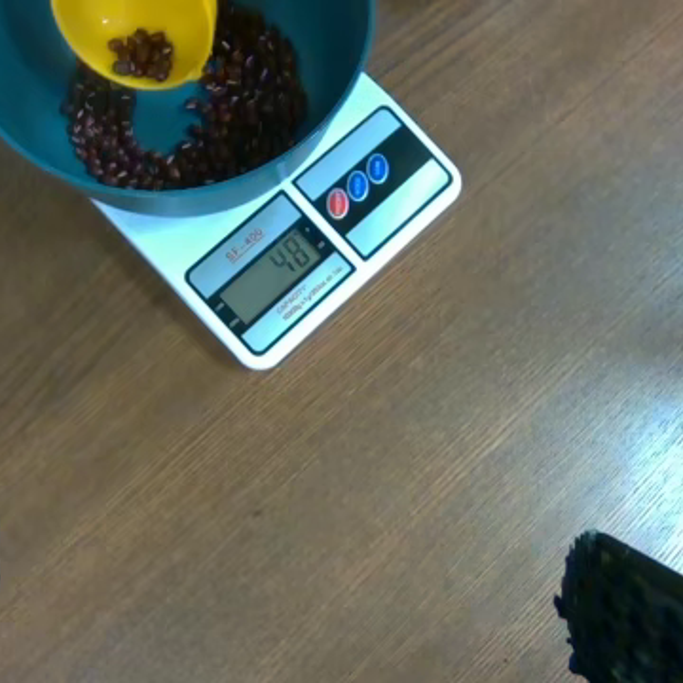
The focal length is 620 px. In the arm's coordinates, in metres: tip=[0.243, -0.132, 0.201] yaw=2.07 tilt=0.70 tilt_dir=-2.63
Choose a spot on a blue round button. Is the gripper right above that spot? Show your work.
Blue round button: at (357, 184)
Spot straight below the gripper: (290, 516)
Error right in the image ≈ 0.033 m
Error up in the image ≈ 0.168 m
Image right, in the arm's axes = (cos(yaw), sin(yaw)) = (cos(2.07), sin(2.07)) = (-0.479, 0.878)
Image up, in the arm's axes = (-sin(yaw), cos(yaw)) = (-0.878, -0.479)
Move = error right × image right + error up × image up = 0.033 × (-0.479, 0.878) + 0.168 × (-0.878, -0.479) = (-0.163, -0.051) m
New position = tip + move = (0.243, -0.132) + (-0.163, -0.051) = (0.080, -0.183) m
Distance to move = √((-0.163)² + (-0.051)²) = 0.171 m
Lined up (within 0.02 m)? 0.171 ≥ 0.02, so no
